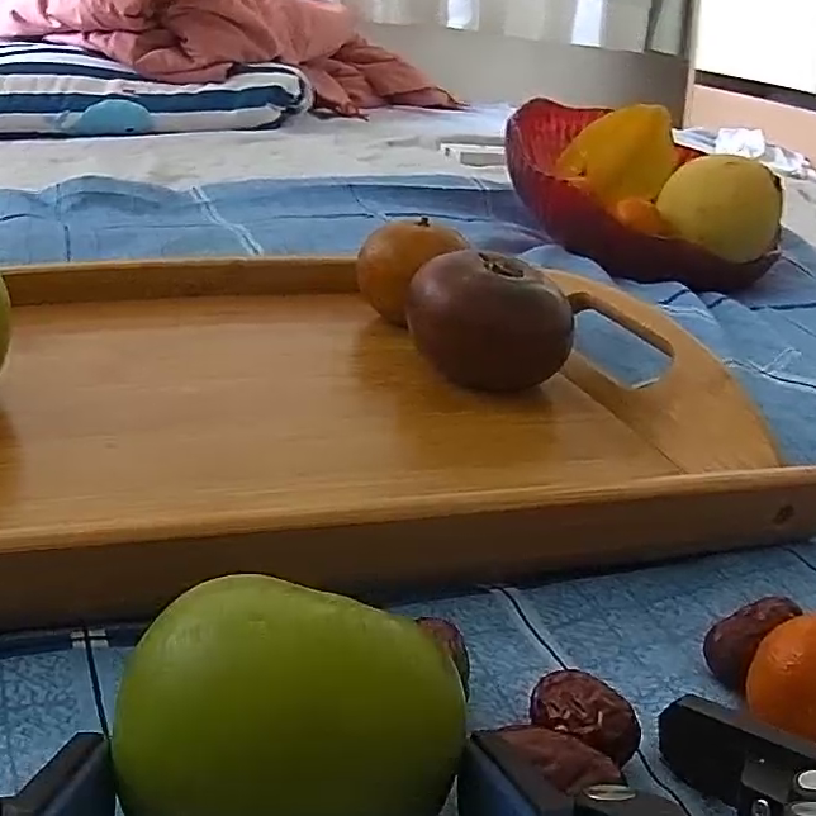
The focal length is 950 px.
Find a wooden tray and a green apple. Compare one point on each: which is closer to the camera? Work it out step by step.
Wooden tray: at (180, 423), depth ≈ 31.5 cm
Green apple: at (285, 727), depth ≈ 12.7 cm
Comparison: 12.7 < 31.5
Closer to the camera: green apple
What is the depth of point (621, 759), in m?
0.180
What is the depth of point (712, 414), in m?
0.308
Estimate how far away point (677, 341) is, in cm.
34.1
